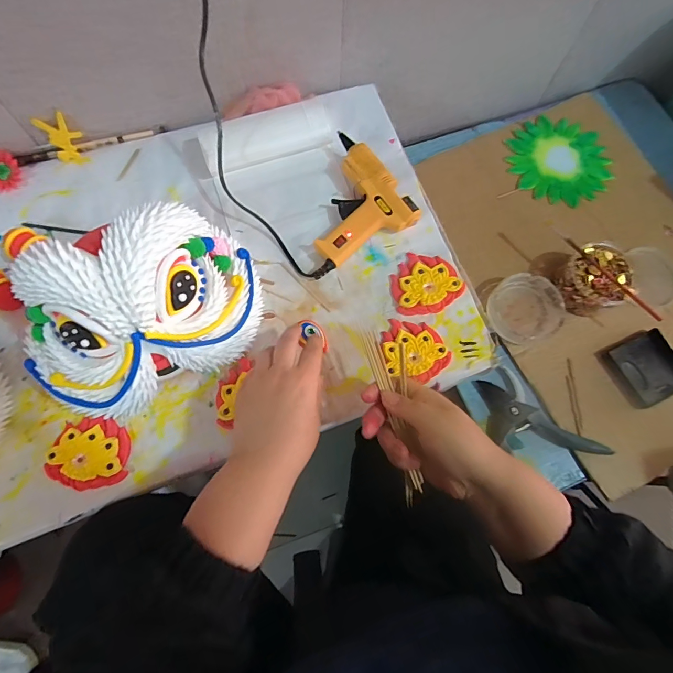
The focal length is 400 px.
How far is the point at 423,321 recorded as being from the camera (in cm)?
45.2

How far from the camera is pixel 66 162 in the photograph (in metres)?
0.509

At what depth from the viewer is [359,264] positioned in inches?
18.85

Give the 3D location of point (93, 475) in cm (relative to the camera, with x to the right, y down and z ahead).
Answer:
(-23.7, 13.5, 39.1)

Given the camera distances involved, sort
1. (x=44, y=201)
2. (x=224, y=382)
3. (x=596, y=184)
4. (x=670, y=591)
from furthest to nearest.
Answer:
(x=596, y=184) → (x=44, y=201) → (x=224, y=382) → (x=670, y=591)

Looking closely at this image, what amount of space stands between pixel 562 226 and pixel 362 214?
41.2cm

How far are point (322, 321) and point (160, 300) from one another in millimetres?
173

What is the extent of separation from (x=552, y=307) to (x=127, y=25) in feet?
2.101

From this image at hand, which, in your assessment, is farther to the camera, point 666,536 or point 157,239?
point 666,536

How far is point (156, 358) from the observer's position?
1.252ft

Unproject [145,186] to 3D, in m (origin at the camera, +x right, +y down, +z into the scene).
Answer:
(-0.245, -0.193, 0.516)

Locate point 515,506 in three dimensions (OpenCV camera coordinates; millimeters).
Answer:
(142, 135, 320)

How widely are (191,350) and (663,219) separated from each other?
78.9cm

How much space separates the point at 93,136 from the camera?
0.505m

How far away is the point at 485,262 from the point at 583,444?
0.305 m

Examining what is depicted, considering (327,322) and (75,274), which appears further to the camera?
(327,322)

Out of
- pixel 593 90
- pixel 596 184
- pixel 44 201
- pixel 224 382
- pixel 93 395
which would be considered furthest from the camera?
pixel 593 90

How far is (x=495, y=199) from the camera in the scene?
2.205 feet

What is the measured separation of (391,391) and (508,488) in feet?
0.399

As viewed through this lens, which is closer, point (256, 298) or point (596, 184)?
point (256, 298)

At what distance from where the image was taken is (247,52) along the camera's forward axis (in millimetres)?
485

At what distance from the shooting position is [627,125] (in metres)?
0.766

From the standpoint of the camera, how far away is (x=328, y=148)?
20.51 inches
